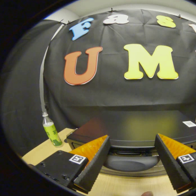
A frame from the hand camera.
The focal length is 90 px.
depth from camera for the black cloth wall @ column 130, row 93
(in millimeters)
The camera is 478mm from the black cloth wall @ column 130, row 93.
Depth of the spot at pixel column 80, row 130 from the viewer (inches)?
8.4in.
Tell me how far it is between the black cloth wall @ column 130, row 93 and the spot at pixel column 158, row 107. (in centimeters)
Best guess: 17.9cm.
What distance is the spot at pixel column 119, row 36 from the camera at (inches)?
That's 20.7in.
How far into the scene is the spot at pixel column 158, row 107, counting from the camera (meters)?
Close to 0.415m.
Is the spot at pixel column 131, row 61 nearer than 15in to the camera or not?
no
